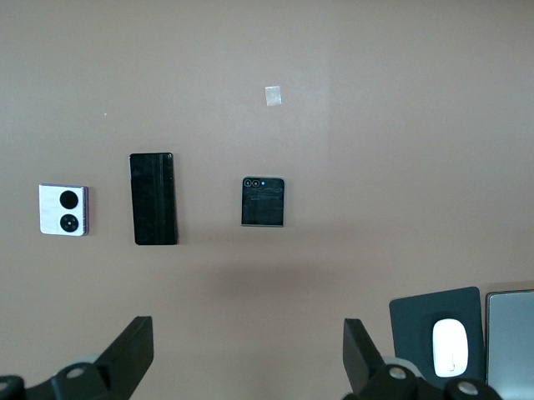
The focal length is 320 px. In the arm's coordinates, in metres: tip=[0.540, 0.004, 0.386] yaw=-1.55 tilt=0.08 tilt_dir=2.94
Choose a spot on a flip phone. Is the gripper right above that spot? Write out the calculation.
Flip phone: pixel (263, 201)
Going straight down, the gripper lands at: (267, 202)
Offset right in the image ≈ -0.007 m
Offset up in the image ≈ 0.003 m
Image right, in the arm's axes = (cos(yaw), sin(yaw)) = (cos(-1.55), sin(-1.55)) = (0.021, -1.000)
Image up, in the arm's axes = (-sin(yaw), cos(yaw)) = (1.000, 0.021)
Move = offset right × image right + offset up × image up = -0.007 × (0.021, -1.000) + 0.003 × (1.000, 0.021) = (0.003, 0.007) m
Target = tip + move = (0.540, 0.004) + (0.003, 0.007) = (0.543, 0.011) m
Length of the move = √(0.003² + 0.007²) = 0.008 m
Lined up (within 0.02 m)? 0.008 < 0.02, so yes
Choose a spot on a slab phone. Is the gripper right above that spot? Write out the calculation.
Slab phone: pixel (154, 199)
Going straight down, the gripper lands at: (267, 202)
Offset right in the image ≈ -0.191 m
Offset up in the image ≈ 0.010 m
Image right, in the arm's axes = (cos(yaw), sin(yaw)) = (cos(-1.55), sin(-1.55)) = (0.021, -1.000)
Image up, in the arm's axes = (-sin(yaw), cos(yaw)) = (1.000, 0.021)
Move = offset right × image right + offset up × image up = -0.191 × (0.021, -1.000) + 0.010 × (1.000, 0.021) = (0.006, 0.191) m
Target = tip + move = (0.540, 0.004) + (0.006, 0.191) = (0.546, 0.195) m
Length of the move = √(0.006² + 0.191²) = 0.191 m
Lined up (within 0.02 m)? 0.191 ≥ 0.02, so no
